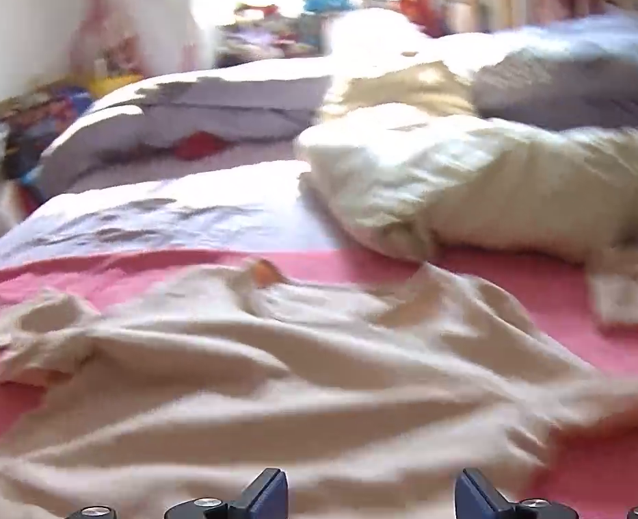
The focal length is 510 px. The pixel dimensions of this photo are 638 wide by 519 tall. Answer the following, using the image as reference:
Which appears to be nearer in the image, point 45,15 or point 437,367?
point 437,367

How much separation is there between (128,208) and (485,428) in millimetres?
726

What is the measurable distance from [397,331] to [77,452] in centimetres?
25.0

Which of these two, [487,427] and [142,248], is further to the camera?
[142,248]

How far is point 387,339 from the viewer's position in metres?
0.37

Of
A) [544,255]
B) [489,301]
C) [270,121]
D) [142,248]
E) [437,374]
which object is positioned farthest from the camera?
[270,121]

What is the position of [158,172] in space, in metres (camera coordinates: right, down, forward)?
(-0.332, -0.188, 1.022)

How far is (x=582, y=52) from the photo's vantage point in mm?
885

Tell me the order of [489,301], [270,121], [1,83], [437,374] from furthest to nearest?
[1,83], [270,121], [489,301], [437,374]

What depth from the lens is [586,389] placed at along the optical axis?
10.66 inches

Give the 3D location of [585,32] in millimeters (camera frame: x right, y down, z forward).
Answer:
(599, -572, 1012)

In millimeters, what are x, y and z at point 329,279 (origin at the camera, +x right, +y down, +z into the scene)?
(10, 19, 504)

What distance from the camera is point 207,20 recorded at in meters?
2.52

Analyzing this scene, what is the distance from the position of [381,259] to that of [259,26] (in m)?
2.68

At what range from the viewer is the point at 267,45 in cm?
263.9

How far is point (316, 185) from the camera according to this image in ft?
2.42

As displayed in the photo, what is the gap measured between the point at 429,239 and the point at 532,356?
201mm

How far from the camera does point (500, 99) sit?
3.057 feet

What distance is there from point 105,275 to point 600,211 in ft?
1.82

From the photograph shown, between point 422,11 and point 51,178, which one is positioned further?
point 422,11

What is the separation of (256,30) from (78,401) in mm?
2796

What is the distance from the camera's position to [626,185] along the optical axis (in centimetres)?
46.5

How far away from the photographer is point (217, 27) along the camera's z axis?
2679 millimetres
